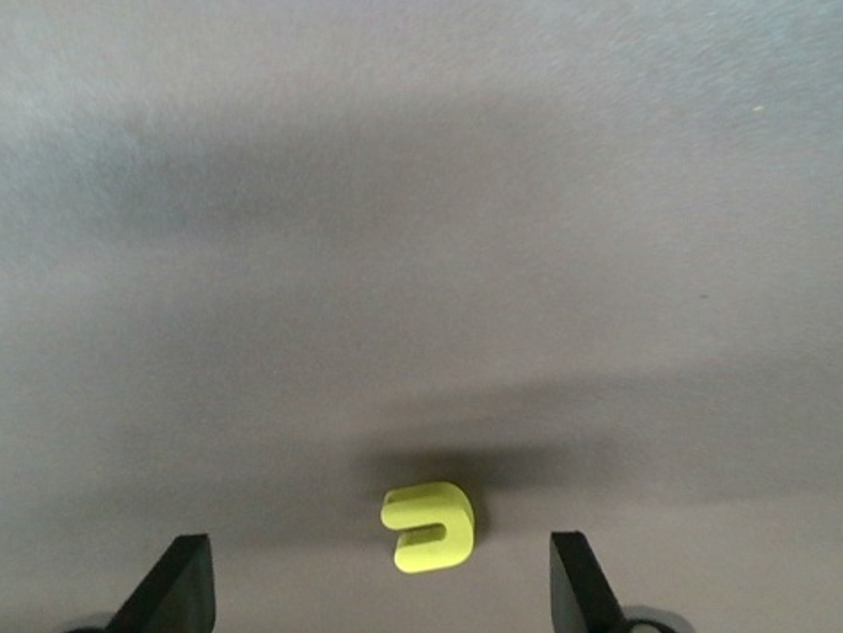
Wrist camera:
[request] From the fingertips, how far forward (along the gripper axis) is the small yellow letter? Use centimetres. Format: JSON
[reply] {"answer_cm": 3.4}
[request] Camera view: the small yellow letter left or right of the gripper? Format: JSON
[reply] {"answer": "right"}
